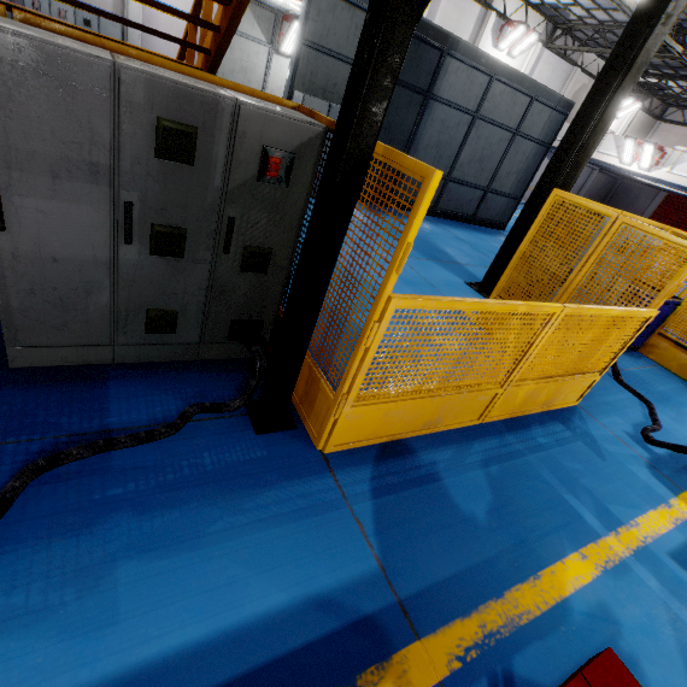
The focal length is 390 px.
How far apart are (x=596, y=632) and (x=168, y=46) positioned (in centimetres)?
2015

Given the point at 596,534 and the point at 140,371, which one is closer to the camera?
the point at 140,371

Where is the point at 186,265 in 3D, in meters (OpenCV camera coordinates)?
(-1.24, -0.61, 2.98)

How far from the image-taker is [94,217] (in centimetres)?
250

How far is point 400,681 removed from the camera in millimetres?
2081

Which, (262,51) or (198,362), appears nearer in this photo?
(198,362)

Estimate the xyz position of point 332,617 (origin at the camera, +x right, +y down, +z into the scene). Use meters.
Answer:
(-0.07, 1.58, 2.22)

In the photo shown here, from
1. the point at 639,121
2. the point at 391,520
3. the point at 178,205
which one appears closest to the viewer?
the point at 178,205

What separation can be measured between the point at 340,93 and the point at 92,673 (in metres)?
11.2

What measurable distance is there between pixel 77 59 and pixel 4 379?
2225mm

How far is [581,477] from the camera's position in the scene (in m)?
4.07

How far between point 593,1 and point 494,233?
13118 millimetres

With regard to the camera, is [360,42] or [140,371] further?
[140,371]

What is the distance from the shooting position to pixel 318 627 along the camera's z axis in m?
2.16

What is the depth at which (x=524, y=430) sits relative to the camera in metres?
4.44

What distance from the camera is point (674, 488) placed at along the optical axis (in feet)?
14.6

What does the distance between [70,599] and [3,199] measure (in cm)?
227

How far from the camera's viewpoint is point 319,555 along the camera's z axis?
2.49 meters

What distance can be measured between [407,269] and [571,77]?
83.9ft

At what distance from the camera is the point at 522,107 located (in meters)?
12.6

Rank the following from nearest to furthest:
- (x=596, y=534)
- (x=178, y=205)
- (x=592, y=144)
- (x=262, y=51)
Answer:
(x=178, y=205), (x=596, y=534), (x=592, y=144), (x=262, y=51)

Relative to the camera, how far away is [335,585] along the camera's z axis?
2.37 metres

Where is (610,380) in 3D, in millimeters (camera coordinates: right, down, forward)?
(4321, 597, 6461)
